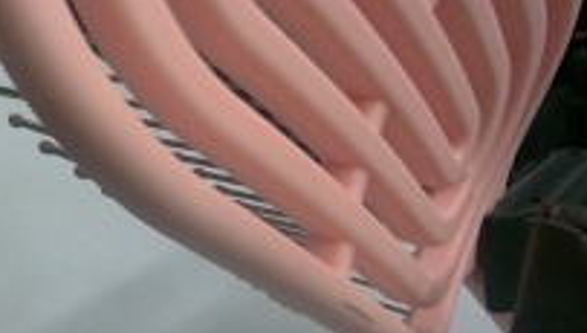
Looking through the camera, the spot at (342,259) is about 0.091 metres away.
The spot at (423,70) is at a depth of 0.105 metres.
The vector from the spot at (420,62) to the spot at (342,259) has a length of 0.034 metres.
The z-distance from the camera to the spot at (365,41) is 0.092 metres.
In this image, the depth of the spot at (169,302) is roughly 0.323 metres.
